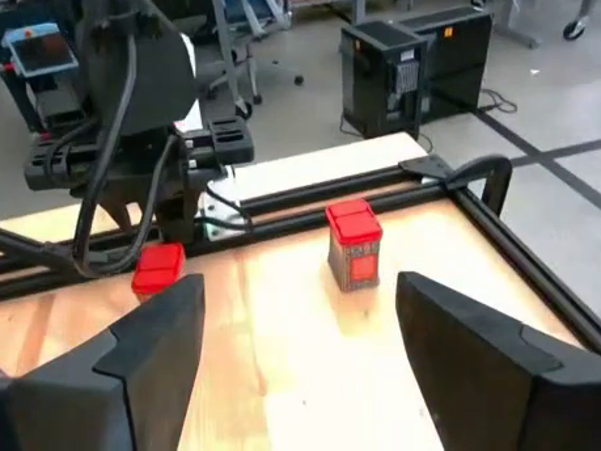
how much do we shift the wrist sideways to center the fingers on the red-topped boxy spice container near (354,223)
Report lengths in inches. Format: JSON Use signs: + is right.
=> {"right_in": 3.5}
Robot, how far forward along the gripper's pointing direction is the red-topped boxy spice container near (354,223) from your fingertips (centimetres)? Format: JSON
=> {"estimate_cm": 31.5}
